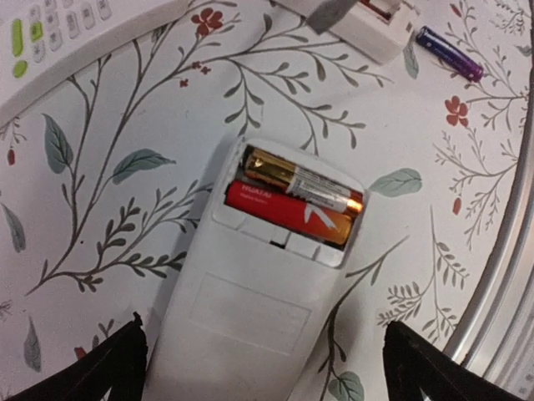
Sideways direction for the white remote seen at x=52, y=38 to reach alignment with the gripper, in image terms: right.
In this photo, the way the white remote seen at x=52, y=38 must go, left or right, to reach the orange battery seen at x=303, y=217 is right.
Along the image's vertical axis, the orange battery seen at x=303, y=217 is displaced from the white remote seen at x=52, y=38 in this direction: down.
